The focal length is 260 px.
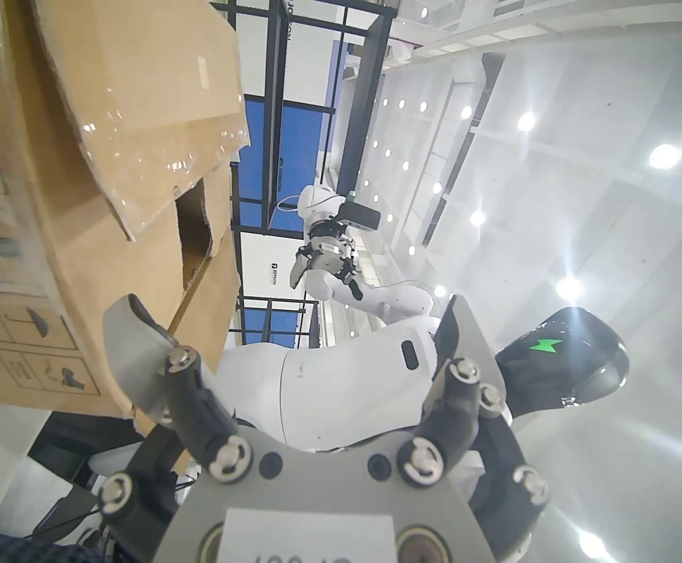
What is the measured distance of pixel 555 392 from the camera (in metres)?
0.479

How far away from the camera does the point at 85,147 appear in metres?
0.080

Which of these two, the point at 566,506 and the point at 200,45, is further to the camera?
the point at 566,506

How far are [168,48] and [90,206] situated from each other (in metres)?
0.098

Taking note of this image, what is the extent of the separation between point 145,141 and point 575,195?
5.051 metres

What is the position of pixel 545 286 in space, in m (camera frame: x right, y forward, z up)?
(3.489, 3.896, -0.001)

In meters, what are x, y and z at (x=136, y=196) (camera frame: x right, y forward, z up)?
(-0.083, 0.108, 0.039)

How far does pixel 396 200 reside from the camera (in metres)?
6.366

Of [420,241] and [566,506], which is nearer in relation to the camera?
[566,506]

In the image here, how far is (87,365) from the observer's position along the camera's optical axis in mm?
130

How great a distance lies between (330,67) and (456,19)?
382.9 centimetres

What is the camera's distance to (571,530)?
3.086m

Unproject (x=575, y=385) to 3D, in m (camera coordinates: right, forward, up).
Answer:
(0.479, 0.458, -0.190)

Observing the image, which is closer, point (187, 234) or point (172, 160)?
point (172, 160)

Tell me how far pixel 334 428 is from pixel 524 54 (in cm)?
602.1

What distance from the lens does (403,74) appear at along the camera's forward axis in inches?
222.35

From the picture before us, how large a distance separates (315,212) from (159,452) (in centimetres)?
47.4

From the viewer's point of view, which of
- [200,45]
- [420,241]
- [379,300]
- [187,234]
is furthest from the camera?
[420,241]

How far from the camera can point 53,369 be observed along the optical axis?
0.132 meters

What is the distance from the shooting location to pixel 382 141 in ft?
20.888

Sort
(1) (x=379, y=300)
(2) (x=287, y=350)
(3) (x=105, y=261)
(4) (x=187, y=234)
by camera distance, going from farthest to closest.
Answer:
(1) (x=379, y=300), (2) (x=287, y=350), (4) (x=187, y=234), (3) (x=105, y=261)

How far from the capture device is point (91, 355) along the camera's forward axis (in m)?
0.127

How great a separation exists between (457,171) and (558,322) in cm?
558.9
